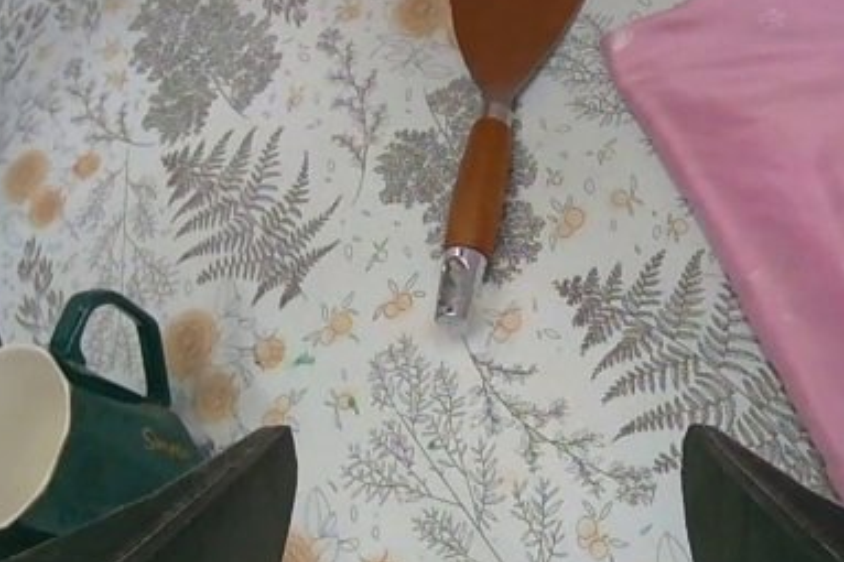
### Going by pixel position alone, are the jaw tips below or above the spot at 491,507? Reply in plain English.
The jaw tips appear above the spot at 491,507 in the picture.

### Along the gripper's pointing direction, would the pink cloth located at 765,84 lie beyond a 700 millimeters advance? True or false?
False.

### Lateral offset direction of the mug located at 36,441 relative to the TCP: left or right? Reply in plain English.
Going by the photo, left.

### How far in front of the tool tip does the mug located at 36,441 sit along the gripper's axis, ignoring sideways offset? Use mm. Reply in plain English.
120 millimeters from the fingertips.

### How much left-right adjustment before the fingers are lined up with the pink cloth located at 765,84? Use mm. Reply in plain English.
Estimate: 127 millimeters right.

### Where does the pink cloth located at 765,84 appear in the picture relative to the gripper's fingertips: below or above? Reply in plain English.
The pink cloth located at 765,84 appears above the gripper's fingertips in the picture.

